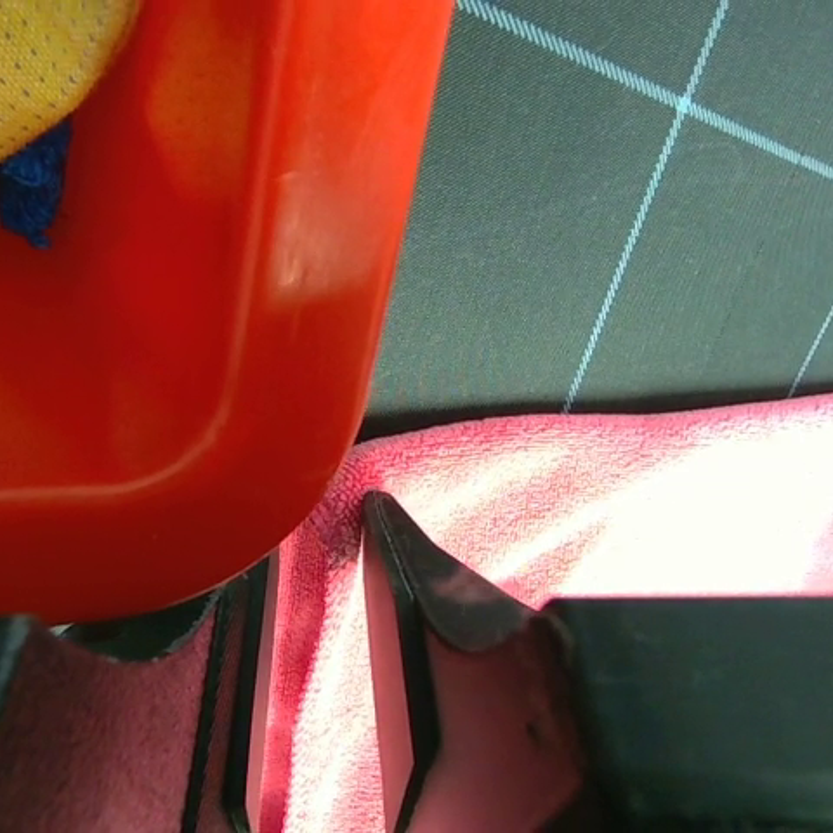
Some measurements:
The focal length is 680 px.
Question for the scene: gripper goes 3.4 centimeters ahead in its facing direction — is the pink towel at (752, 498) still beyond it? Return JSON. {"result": true}
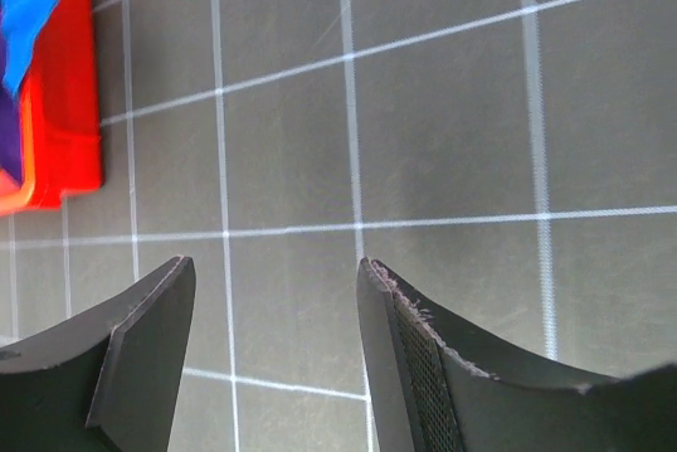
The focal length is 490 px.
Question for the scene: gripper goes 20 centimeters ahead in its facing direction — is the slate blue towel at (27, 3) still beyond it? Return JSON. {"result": true}
